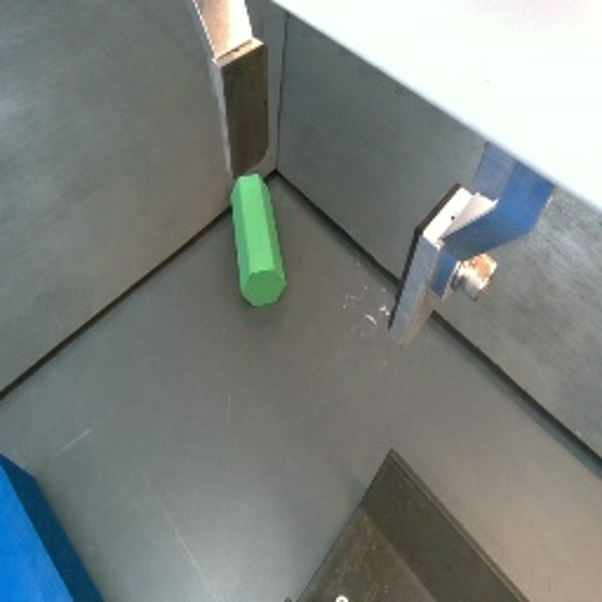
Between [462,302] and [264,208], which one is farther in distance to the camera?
[264,208]

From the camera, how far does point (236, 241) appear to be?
359mm

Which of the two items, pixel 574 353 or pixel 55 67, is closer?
pixel 574 353

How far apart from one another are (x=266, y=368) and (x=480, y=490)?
0.181 meters

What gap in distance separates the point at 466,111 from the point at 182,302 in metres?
0.315

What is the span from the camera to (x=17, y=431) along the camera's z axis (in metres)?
0.293

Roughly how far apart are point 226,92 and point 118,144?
25.7 cm

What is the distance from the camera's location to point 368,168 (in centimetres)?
37.0

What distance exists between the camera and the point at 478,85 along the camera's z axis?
0.068m

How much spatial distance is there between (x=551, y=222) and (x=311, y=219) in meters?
0.218

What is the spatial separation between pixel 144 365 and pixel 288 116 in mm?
257

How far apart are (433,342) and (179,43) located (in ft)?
1.072

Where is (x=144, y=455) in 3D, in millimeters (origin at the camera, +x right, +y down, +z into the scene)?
(-116, 88, 284)

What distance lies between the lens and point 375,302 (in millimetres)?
353

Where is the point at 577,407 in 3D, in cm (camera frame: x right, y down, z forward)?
(21.9, 6.0, 28.2)

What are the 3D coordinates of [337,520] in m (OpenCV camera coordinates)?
(0.031, 0.117, 0.264)

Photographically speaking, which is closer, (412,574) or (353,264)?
(412,574)

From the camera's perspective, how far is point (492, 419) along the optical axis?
11.75 inches

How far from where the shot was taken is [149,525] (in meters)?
0.261

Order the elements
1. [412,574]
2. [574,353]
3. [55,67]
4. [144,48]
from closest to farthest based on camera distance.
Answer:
[412,574] < [574,353] < [55,67] < [144,48]

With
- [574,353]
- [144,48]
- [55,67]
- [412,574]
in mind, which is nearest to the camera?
[412,574]

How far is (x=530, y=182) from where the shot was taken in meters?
0.083

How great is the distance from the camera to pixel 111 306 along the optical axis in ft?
1.142
